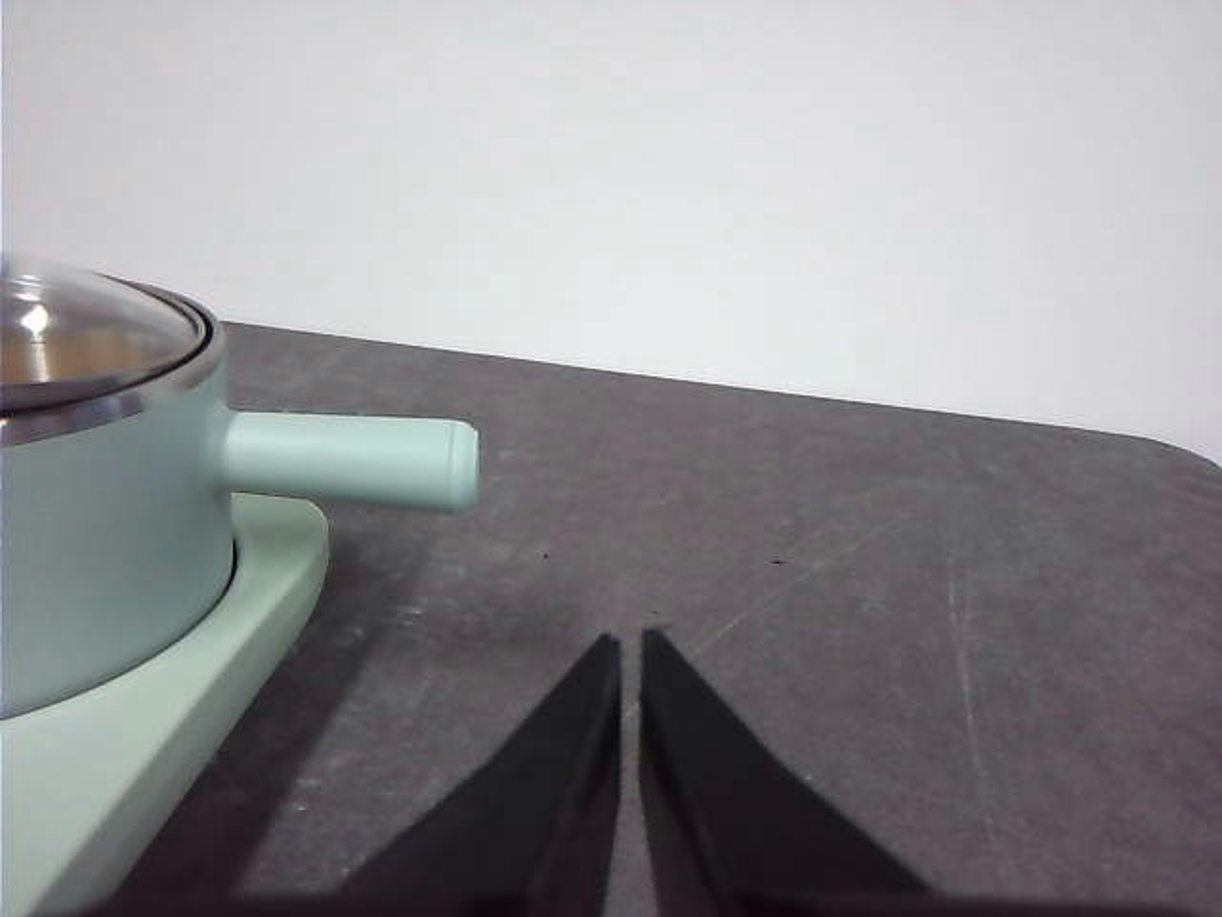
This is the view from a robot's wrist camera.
> Teleop here, how wide is the handle near 356,461 so I can set the jaws? Reply in plain English.
That'd be about 27 mm.
> How long is the handle near 356,461? Reply in plain English.
Best guess, 79 mm.
> From the camera's point of view, which is nearer: the lid near 86,346 or the handle near 356,461? Reply in plain English.
the handle
> distance from camera to the small steamer near 105,533? Reply in plain English.
It's about 237 mm away.
